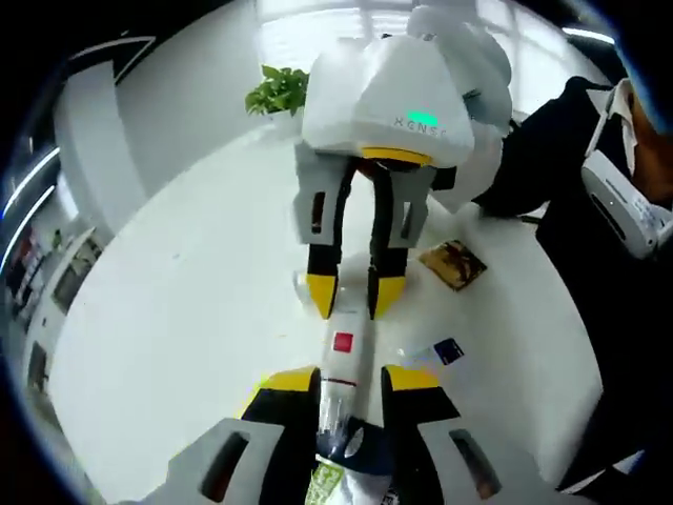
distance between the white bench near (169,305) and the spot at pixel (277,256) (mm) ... 174
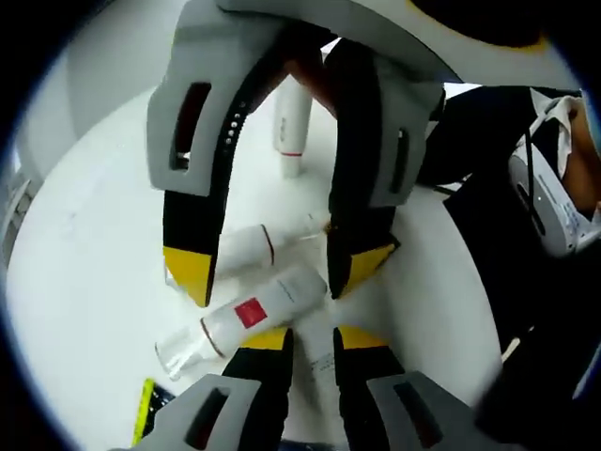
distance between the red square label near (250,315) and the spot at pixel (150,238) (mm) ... 138
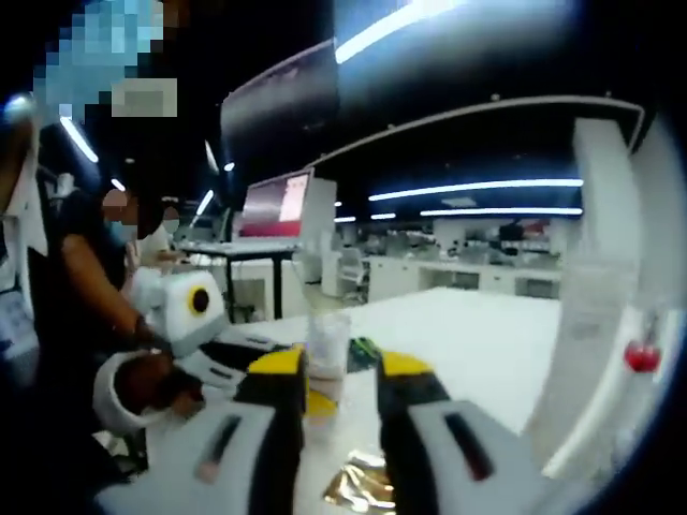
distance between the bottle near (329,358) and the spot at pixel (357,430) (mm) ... 121
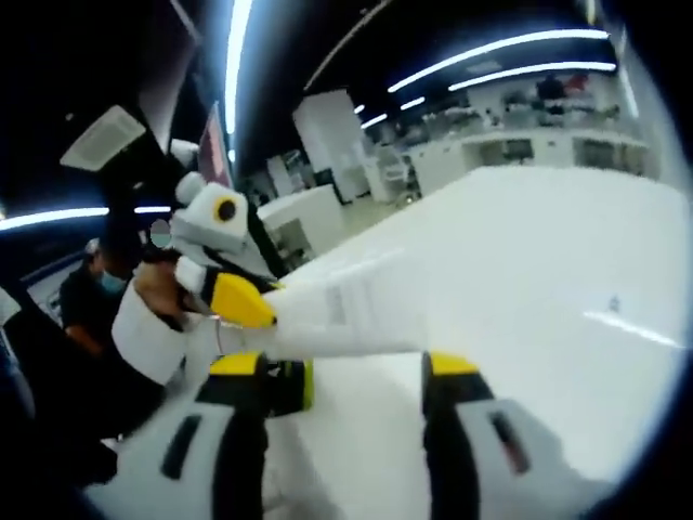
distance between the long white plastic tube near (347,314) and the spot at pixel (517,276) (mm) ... 198
